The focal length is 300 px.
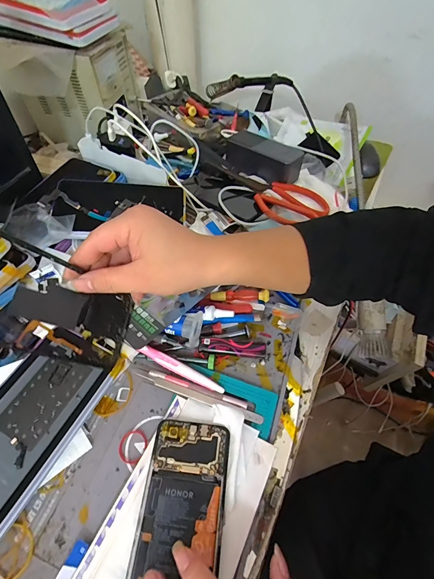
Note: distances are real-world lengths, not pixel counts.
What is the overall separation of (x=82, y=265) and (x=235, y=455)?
23.2 centimetres

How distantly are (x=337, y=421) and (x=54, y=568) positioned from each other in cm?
94.7

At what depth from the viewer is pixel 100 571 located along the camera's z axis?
25.2cm

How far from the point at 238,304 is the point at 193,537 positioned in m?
0.246

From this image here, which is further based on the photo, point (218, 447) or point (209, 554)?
point (218, 447)

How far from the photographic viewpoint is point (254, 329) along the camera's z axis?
39.0 centimetres

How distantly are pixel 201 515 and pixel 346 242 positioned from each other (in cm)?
28.0

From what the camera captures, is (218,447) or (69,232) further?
(69,232)

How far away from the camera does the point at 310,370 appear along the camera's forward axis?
0.361 metres

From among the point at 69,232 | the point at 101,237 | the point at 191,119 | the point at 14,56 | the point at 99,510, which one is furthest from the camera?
the point at 191,119

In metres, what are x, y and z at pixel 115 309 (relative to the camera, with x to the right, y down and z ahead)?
(-0.098, 0.019, 0.289)

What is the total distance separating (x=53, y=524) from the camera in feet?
0.910

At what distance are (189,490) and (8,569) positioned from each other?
16.7 centimetres

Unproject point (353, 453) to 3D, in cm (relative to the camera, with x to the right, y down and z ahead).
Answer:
(44.5, 53.3, 97.0)

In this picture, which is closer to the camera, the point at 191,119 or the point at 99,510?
the point at 99,510

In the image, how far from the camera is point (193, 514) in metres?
0.266

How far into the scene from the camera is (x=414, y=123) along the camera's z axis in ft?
2.544

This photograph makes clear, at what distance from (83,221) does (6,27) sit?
355 millimetres

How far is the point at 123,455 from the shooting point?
1.010 ft

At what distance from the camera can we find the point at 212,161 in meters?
0.520

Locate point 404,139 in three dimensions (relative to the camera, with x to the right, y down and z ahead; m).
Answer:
(0.538, -0.432, 0.858)

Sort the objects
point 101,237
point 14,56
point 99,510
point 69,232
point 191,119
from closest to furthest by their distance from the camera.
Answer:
point 101,237
point 99,510
point 69,232
point 14,56
point 191,119

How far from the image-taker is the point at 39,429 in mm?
299
